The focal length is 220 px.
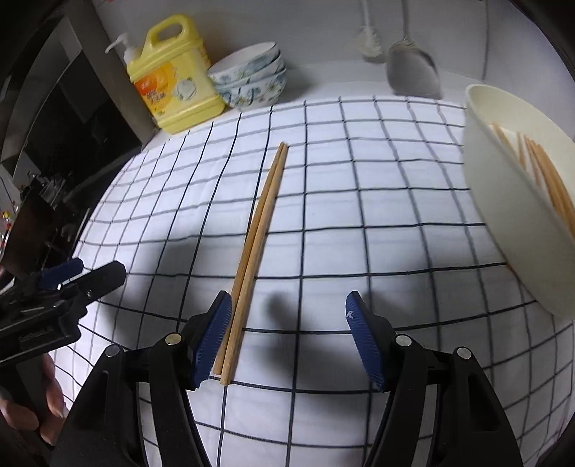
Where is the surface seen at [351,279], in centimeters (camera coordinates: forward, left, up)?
(14.5, -4.3, -2.4)

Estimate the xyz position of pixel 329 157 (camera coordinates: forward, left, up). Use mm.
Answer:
(210, -42, 89)

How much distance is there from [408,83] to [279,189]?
11.02 inches

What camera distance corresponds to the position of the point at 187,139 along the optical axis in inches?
11.41

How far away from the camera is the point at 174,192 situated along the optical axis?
0.791 feet

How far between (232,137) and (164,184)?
0.11 meters

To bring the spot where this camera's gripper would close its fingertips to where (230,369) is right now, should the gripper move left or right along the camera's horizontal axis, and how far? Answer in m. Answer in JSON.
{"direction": "left", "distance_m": 0.040}

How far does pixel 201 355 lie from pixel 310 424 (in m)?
0.09

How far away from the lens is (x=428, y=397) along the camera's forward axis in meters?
0.09

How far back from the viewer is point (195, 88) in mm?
273

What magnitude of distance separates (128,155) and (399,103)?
0.53 meters

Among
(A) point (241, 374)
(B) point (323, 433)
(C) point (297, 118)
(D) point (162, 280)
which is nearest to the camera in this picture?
(B) point (323, 433)

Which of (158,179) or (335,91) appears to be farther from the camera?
(335,91)

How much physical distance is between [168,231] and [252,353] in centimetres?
15.3

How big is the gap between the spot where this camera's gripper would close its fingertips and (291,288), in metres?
0.02

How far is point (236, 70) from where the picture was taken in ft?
0.73

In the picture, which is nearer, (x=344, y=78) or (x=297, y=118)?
(x=297, y=118)

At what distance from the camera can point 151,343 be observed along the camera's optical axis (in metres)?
0.15

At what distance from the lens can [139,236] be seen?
0.22 meters

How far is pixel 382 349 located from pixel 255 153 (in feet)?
0.77

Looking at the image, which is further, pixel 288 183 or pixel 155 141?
pixel 155 141

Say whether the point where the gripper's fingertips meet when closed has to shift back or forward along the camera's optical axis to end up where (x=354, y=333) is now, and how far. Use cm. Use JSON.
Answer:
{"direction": "back", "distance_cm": 2.9}

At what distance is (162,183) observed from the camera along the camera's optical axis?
260 millimetres

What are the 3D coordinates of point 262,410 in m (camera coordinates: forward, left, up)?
(0.112, 0.017, -0.106)

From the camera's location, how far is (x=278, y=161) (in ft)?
0.72

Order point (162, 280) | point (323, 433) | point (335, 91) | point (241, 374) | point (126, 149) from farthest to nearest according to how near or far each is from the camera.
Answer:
1. point (126, 149)
2. point (335, 91)
3. point (162, 280)
4. point (241, 374)
5. point (323, 433)

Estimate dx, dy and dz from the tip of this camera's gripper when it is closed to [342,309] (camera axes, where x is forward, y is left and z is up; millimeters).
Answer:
(7, -34, -6)
